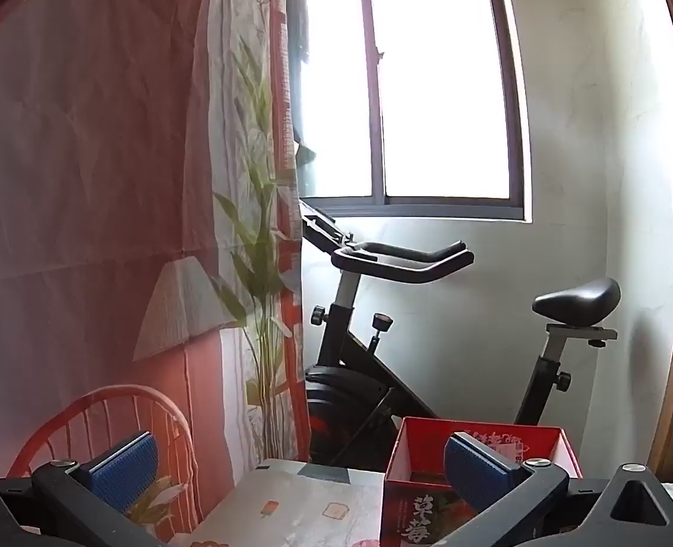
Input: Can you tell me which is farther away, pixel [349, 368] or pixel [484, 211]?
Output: Pixel [484, 211]
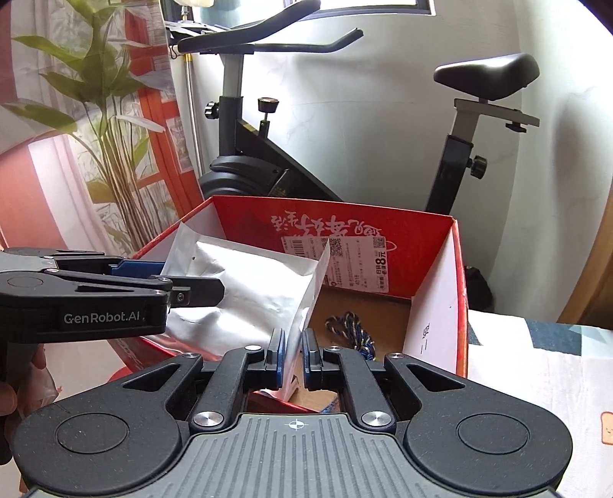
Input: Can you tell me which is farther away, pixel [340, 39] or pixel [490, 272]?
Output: Pixel [490, 272]
